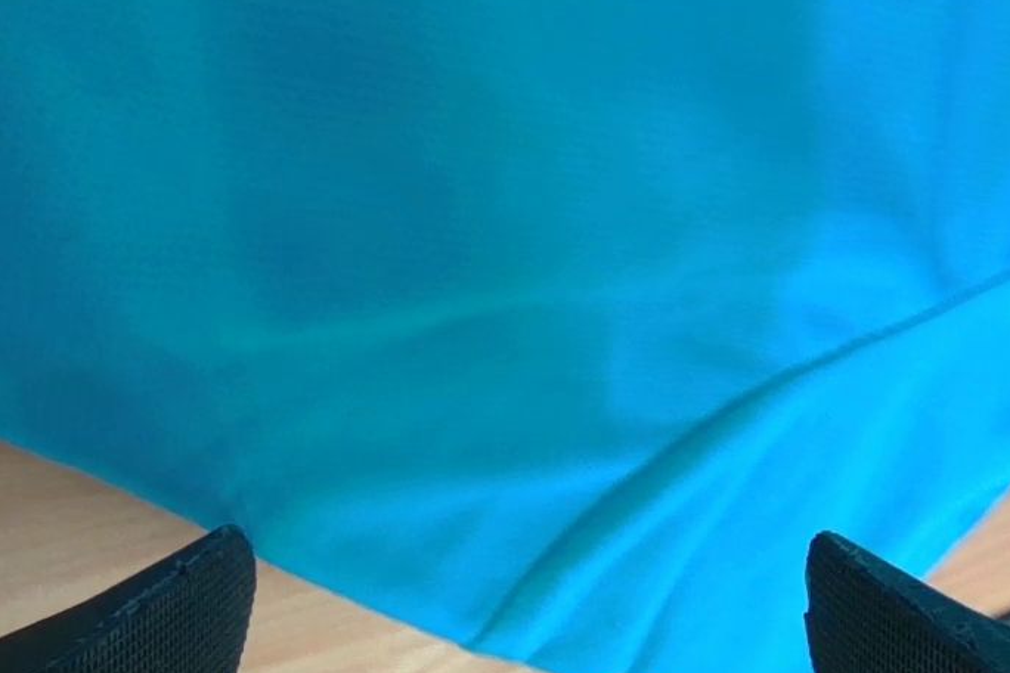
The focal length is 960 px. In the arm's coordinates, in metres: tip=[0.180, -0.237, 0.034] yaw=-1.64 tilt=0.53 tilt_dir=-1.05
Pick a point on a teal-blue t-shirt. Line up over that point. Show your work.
Teal-blue t-shirt: pixel (527, 236)
Where the gripper would land: (464, 463)
Error right in the image: about 0.011 m
Error up in the image: about 0.041 m
Image right, in the arm's axes = (cos(yaw), sin(yaw)) = (cos(-1.64), sin(-1.64)) = (-0.069, -0.998)
Image up, in the arm's axes = (-sin(yaw), cos(yaw)) = (0.998, -0.069)
Move = error right * image right + error up * image up = 0.011 * (-0.069, -0.998) + 0.041 * (0.998, -0.069) = (0.040, -0.014) m
New position = tip + move = (0.180, -0.237) + (0.040, -0.014) = (0.220, -0.251) m
Length of the move = sqrt(0.040^2 + (-0.014)^2) = 0.042 m
Lined up before moving (within 0.02 m)? 0.042 >= 0.02, so no
